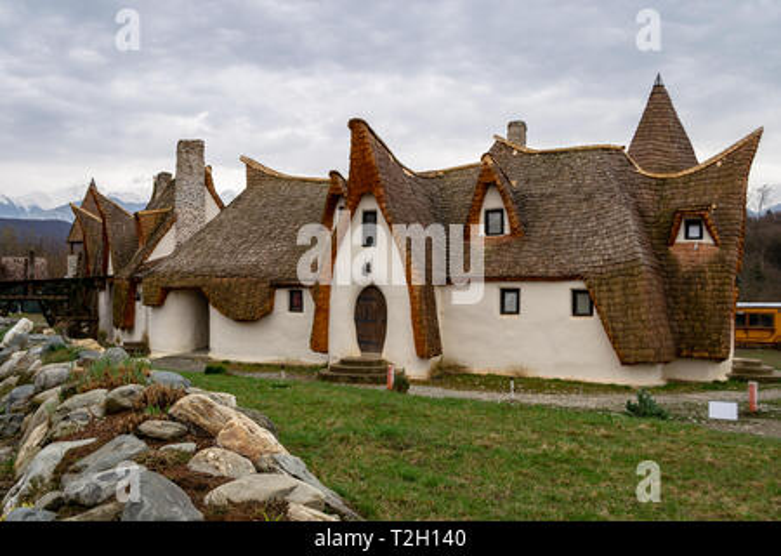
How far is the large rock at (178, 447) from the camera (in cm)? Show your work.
Opposite edges: (159, 448), (197, 448)
Physical size ≈ 40.0 cm
Apparent size = 197 - 159 = 38 px
Focal length ≈ 560 px
Depth = focal length * physical size / apparent size = 560 * 40.0 / 38 = 589.5 cm
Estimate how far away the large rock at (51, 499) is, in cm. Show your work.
Opposite edges: (35, 502), (63, 502)
Physical size ≈ 24.6 cm
Apparent size = 63 - 35 = 28 px
Depth = focal length * physical size / apparent size = 560 * 24.6 / 28 = 492.0 cm
